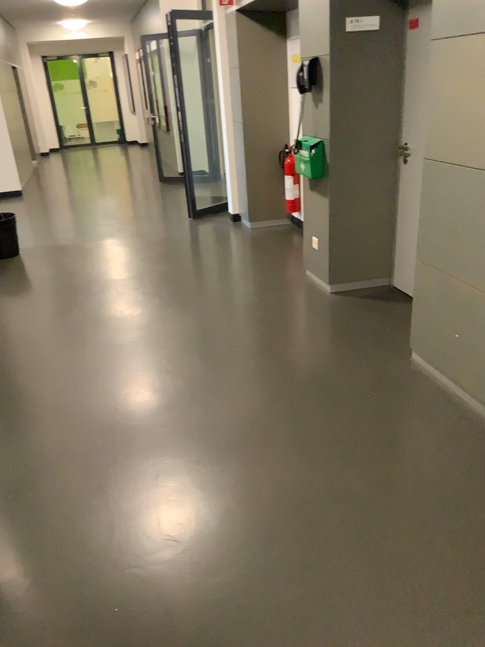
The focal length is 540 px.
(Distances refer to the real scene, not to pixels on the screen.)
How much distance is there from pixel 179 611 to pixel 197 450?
2.62 ft

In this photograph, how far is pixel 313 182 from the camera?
12.4 feet

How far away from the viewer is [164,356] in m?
3.23

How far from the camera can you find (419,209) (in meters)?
2.61

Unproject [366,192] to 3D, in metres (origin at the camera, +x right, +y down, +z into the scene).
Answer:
(0.87, -0.87, 3.74)

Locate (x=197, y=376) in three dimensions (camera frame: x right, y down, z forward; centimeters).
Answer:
(-25, 33, 298)

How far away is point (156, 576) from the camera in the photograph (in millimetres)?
1772

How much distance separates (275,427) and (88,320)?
186cm

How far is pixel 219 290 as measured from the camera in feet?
13.7

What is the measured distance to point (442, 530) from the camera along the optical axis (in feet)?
6.13

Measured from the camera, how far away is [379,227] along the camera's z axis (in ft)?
12.6

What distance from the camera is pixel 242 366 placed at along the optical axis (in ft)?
10.0

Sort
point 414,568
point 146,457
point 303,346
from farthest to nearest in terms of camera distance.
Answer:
point 303,346
point 146,457
point 414,568

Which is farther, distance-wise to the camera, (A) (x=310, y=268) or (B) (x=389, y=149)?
(A) (x=310, y=268)

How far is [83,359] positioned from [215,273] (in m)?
1.60

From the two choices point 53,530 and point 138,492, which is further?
point 138,492

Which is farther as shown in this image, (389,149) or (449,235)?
(389,149)

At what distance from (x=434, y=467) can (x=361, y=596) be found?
27.6 inches

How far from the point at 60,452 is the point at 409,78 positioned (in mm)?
2944

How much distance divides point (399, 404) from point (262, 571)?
1164 mm

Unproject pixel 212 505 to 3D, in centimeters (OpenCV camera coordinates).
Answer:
(-11, 73, 206)

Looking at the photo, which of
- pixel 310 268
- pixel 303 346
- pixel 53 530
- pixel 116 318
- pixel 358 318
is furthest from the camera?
pixel 310 268

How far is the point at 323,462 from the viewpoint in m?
2.25
